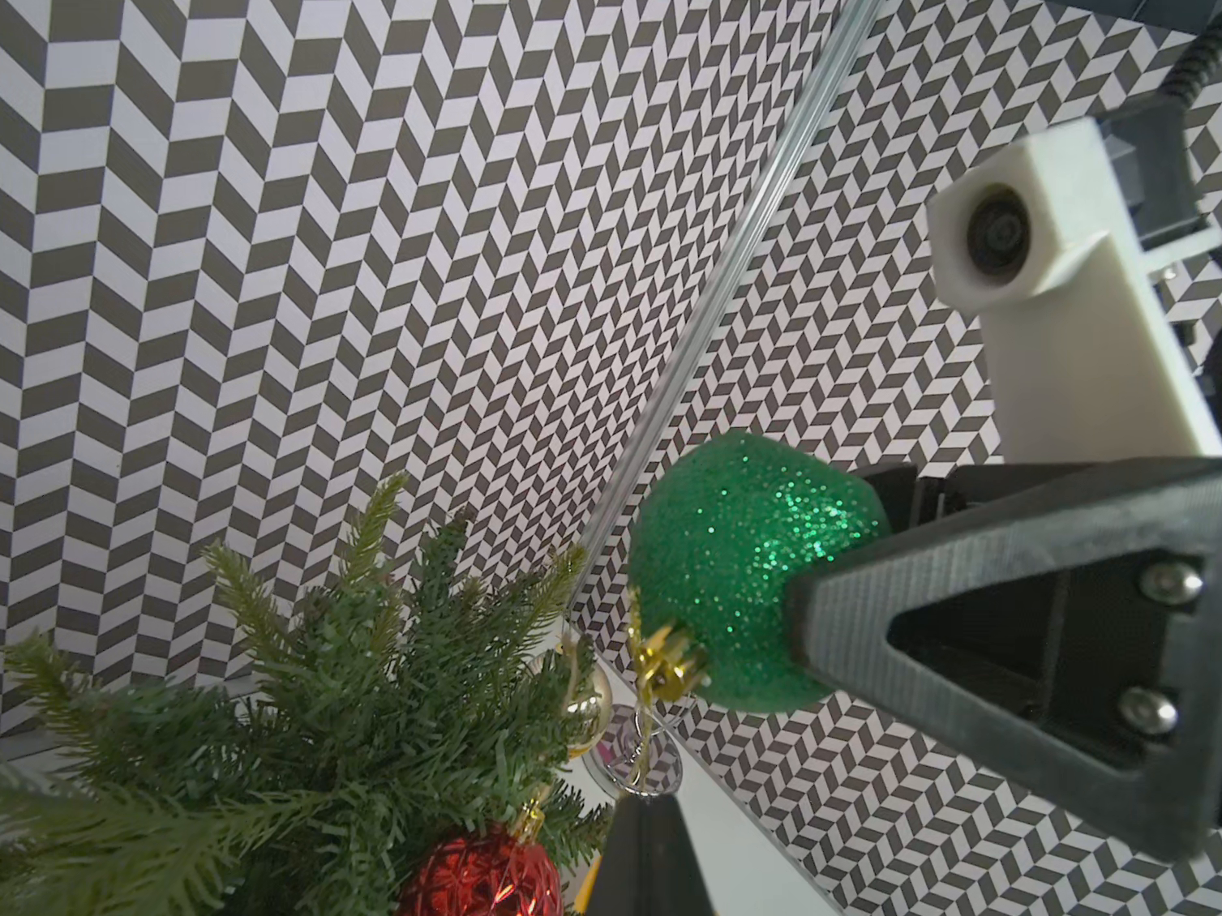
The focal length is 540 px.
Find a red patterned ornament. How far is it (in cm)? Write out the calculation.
Position in the image: (485, 890)
Edge pixels: (404, 892), (560, 892)
Size in pixels = 560 - 404 = 156 px
True size ≈ 4.7 cm
Distance from the camera = focal length * true size / size in pixels = 540 * 4.7 / 156 = 16.3 cm
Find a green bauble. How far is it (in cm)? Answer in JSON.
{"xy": [749, 511], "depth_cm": 10.0}
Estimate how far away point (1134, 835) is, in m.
0.092
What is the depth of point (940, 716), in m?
0.092
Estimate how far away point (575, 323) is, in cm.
62.0
